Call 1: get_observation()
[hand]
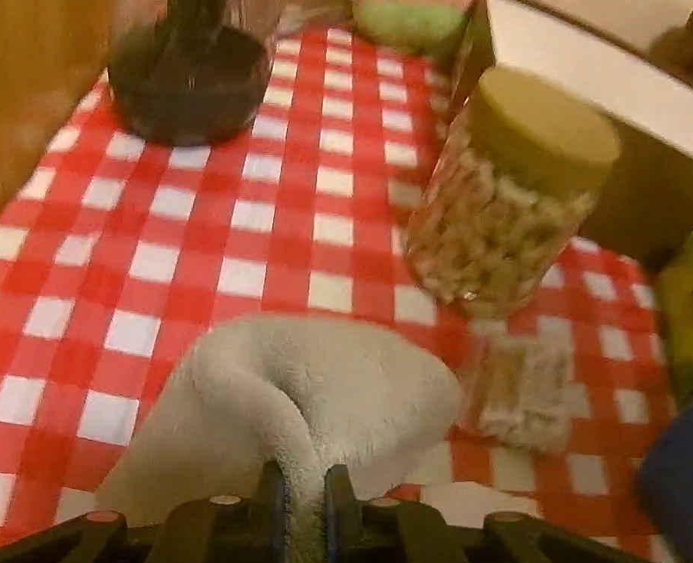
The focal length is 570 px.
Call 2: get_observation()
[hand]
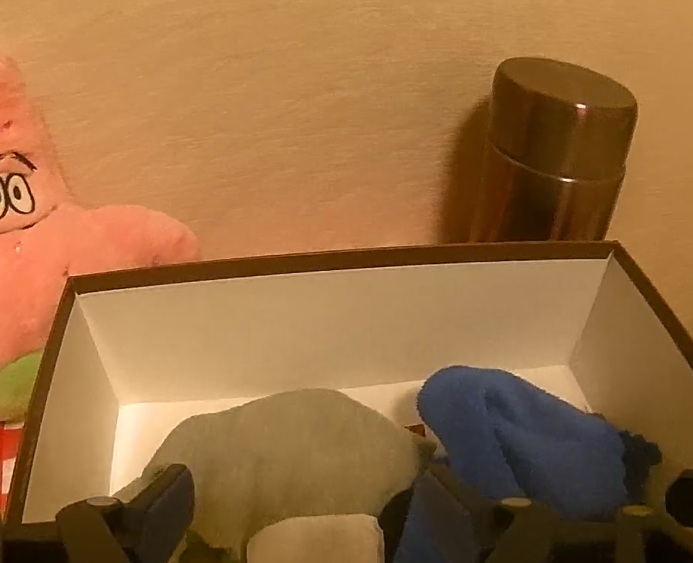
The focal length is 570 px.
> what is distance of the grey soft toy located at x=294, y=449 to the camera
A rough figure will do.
about 12 inches
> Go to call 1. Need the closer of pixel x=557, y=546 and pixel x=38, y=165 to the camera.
pixel x=557, y=546
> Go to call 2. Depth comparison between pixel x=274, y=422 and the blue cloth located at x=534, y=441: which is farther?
pixel x=274, y=422
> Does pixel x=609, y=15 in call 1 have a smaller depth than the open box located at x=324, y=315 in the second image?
no
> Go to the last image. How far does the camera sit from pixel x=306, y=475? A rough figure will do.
about 12 inches
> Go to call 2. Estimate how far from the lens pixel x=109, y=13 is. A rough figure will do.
about 13 inches
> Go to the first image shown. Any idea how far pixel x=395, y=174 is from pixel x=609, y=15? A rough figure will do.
about 19 inches
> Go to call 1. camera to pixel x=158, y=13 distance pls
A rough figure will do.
about 13 inches
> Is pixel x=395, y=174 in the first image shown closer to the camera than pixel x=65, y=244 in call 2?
no
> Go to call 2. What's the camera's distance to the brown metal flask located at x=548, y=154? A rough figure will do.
about 14 inches
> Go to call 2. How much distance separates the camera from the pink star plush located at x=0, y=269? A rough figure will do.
about 11 inches
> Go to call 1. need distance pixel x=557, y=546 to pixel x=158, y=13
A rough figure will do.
about 14 inches
